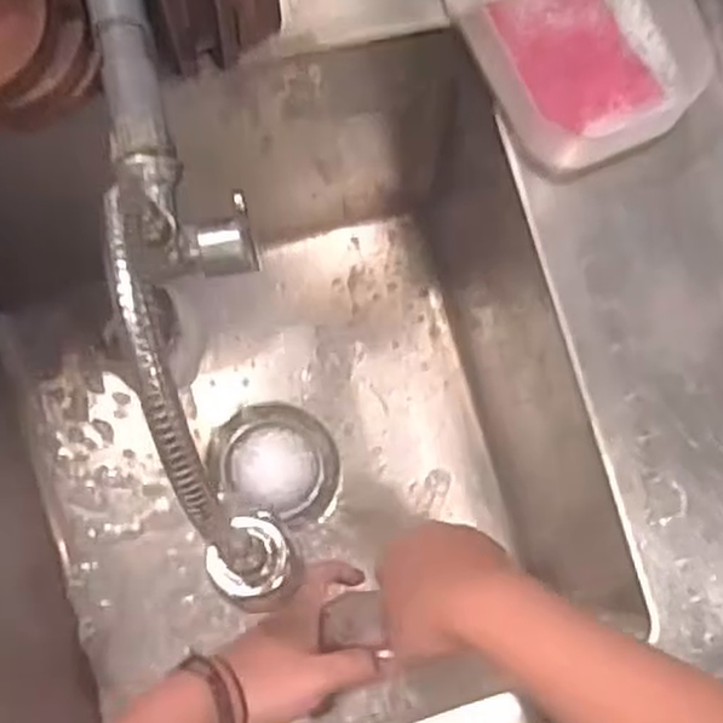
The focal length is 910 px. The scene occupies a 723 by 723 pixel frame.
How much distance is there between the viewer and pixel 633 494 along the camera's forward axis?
20.54 inches

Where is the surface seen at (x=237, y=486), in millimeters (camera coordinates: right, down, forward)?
(-112, 116, 836)

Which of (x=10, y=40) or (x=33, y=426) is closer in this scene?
(x=10, y=40)

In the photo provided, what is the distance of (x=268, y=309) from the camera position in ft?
2.802

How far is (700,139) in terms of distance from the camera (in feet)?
1.915

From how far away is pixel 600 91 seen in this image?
571 millimetres

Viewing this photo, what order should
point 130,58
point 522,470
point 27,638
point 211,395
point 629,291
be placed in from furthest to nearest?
point 211,395
point 522,470
point 27,638
point 629,291
point 130,58

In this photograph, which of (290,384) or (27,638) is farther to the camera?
(290,384)

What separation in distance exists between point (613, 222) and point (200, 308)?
412 millimetres

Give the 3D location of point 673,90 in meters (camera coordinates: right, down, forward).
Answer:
(0.193, -0.165, 0.567)

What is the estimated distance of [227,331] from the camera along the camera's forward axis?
2.791 feet

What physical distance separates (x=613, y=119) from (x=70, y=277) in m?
0.481

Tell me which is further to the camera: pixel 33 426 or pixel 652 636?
pixel 33 426

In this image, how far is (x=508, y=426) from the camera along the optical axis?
76.4 centimetres

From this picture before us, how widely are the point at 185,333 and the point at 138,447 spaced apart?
4.35 inches

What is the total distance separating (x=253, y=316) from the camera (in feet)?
2.800

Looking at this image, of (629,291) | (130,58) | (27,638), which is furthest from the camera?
(27,638)

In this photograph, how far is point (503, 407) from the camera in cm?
77.6

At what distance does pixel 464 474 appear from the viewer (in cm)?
83.3

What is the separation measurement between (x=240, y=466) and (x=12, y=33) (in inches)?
16.39

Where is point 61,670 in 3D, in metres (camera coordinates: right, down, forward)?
(-0.235, 0.244, 0.711)

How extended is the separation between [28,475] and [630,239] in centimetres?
52.2

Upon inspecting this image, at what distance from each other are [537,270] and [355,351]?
0.998ft
